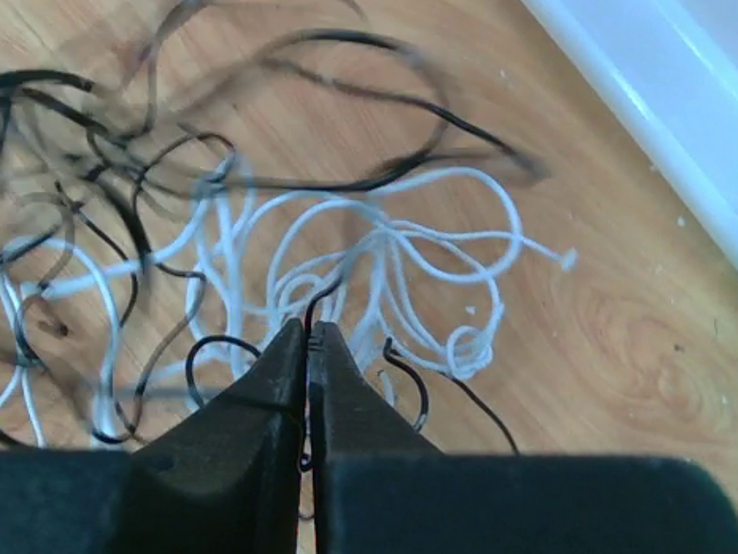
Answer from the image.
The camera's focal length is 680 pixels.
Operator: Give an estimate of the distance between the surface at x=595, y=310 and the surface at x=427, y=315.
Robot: 4.8 centimeters.
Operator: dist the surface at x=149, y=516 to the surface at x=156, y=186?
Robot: 19.7 centimeters.
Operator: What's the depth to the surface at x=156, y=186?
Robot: 22.1 centimeters.
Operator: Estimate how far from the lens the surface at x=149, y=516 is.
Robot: 3.8 centimeters.
